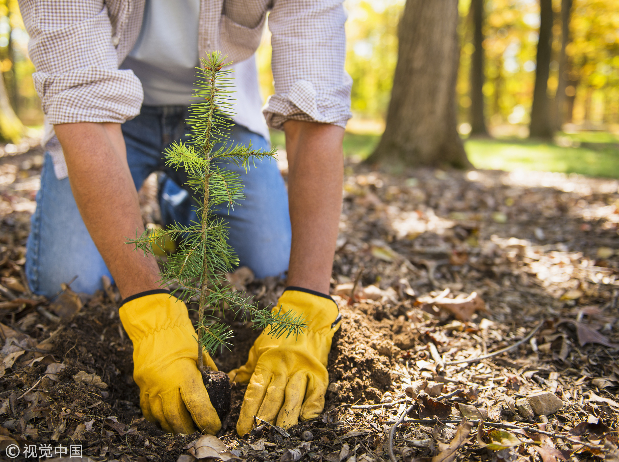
- the yellow leather glove seen at (289, 365) camera distance: 69.1 cm
- the yellow leather glove seen at (289, 365) overall length: 22.4 cm
- the yellow leather glove seen at (289, 365) width: 11.6 cm
